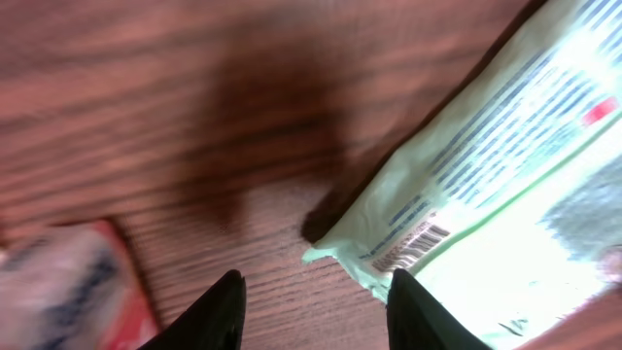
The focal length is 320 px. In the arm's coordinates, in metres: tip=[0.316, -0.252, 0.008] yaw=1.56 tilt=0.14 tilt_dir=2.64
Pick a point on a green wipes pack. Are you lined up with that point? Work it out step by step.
Green wipes pack: at (487, 209)
Spot straight below the gripper: (307, 255)
Error right in the image ≈ 0.051 m
Error up in the image ≈ 0.026 m
Image right, in the arm's axes = (cos(yaw), sin(yaw)) = (cos(1.56), sin(1.56)) = (0.011, 1.000)
Image up, in the arm's axes = (-sin(yaw), cos(yaw)) = (-1.000, 0.011)
Move = error right * image right + error up * image up = 0.051 * (0.011, 1.000) + 0.026 * (-1.000, 0.011) = (-0.025, 0.051) m
New position = tip + move = (0.316, -0.252) + (-0.025, 0.051) = (0.291, -0.201) m
Distance to move = sqrt((-0.025)^2 + 0.051^2) = 0.057 m
Lined up (within 0.02 m)? 0.057 >= 0.02, so no
